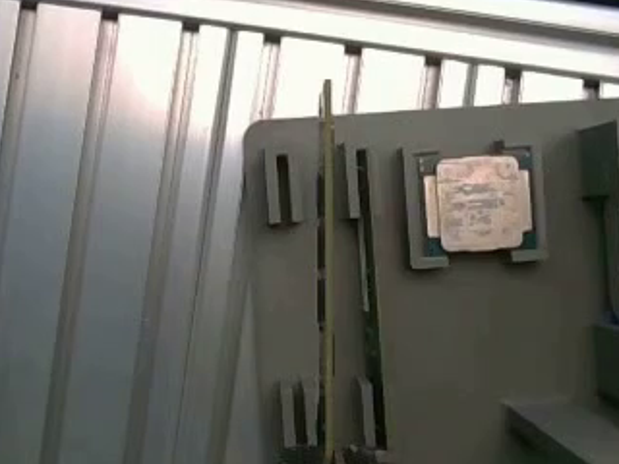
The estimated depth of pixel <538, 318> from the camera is 15 inches.
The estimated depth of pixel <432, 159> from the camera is 14 inches.
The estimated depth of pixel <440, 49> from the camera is 15 inches.
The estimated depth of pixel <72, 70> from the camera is 14 inches.
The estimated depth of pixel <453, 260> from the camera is 14 inches.
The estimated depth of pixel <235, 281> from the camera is 14 inches.
